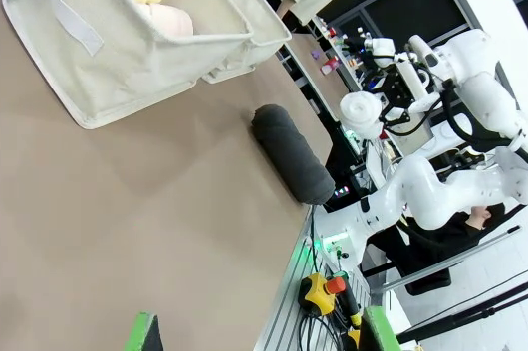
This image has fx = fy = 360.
<question>Give me the longest visible dimension of the grey towel. Reply in plain English.</question>
<answer>About 216 millimeters, I think.</answer>
<question>Please work out how wide the grey towel is. Reply in plain English.</question>
<answer>roughly 75 millimeters</answer>
<question>Estimate depth: the grey towel. Reply in plain English.</question>
<answer>Estimated at 655 millimeters.</answer>
